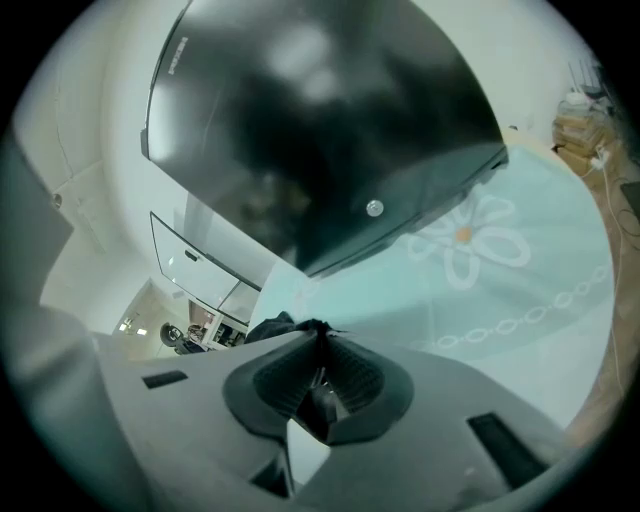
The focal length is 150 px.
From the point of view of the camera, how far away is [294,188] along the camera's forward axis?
18.4 centimetres

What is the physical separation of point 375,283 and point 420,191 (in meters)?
0.14

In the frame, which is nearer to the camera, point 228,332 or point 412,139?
point 412,139

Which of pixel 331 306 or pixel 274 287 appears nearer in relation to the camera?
pixel 331 306

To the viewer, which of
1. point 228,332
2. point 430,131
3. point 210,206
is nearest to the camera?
point 430,131

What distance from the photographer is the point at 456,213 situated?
0.514 feet

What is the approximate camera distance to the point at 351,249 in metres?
0.24

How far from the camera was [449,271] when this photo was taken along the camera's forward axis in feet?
0.44

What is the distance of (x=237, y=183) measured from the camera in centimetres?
18.8

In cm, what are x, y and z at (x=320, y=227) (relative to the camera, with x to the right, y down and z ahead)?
(-0.1, -3.9, 22.1)

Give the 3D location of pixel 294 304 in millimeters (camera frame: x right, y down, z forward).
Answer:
(-69, 133, 377)

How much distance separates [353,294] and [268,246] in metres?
0.18

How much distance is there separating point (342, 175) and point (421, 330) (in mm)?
191

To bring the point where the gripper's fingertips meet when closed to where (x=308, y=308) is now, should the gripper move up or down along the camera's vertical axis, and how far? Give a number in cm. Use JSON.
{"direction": "down", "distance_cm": 6.8}

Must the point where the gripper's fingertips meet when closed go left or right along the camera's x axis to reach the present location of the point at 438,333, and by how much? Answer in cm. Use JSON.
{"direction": "right", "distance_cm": 12.0}

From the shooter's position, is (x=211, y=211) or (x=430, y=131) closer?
(x=430, y=131)

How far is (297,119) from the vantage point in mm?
124

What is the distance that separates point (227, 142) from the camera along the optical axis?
0.15m

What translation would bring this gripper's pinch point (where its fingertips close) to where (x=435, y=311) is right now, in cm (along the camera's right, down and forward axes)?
(12.5, 0.7, 2.1)

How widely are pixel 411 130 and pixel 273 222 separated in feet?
0.72

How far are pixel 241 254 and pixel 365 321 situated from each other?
1373 millimetres

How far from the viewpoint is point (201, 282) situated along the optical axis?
1.22 meters

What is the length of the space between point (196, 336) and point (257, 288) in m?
3.28

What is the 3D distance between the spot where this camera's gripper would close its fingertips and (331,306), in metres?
0.17

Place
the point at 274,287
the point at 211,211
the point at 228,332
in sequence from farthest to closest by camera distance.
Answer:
the point at 228,332 → the point at 211,211 → the point at 274,287

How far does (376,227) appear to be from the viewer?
0.668 ft

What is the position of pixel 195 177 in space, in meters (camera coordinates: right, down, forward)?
(-0.204, -0.124, 0.187)
